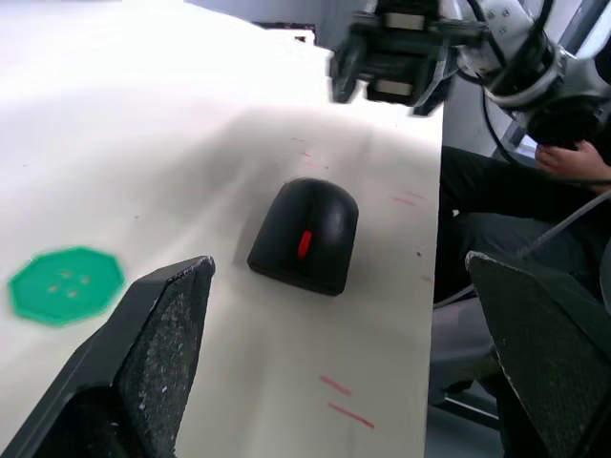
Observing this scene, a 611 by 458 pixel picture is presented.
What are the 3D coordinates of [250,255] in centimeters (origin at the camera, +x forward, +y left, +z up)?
(21.7, 3.0, -1.6)

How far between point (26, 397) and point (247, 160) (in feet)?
0.736

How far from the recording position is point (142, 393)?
0.198ft

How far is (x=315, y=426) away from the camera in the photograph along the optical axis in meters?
0.159

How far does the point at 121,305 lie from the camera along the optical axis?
0.068 metres

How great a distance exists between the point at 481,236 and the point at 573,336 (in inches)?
33.32

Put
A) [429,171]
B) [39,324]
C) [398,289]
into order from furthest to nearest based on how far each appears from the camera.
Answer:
[429,171] > [398,289] > [39,324]

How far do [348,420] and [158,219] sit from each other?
15.9 centimetres

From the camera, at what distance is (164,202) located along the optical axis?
251 millimetres

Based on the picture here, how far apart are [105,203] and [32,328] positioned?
0.314ft

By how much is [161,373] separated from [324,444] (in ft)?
0.370

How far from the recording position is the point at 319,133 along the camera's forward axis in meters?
0.405

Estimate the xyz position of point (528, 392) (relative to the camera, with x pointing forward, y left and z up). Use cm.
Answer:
(7.7, -4.7, -3.4)

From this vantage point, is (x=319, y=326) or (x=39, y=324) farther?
(x=319, y=326)

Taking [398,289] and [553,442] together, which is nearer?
[553,442]

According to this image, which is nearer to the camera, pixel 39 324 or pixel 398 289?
pixel 39 324

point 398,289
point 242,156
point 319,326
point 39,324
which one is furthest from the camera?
point 242,156

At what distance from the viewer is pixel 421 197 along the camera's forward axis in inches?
13.66

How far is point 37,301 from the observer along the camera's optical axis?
16.9 centimetres

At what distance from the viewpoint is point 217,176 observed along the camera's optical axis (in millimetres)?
291

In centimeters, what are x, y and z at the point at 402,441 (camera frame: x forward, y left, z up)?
(16.3, -4.3, -9.4)

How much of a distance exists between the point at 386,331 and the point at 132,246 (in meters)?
0.151

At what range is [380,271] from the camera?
0.253 m
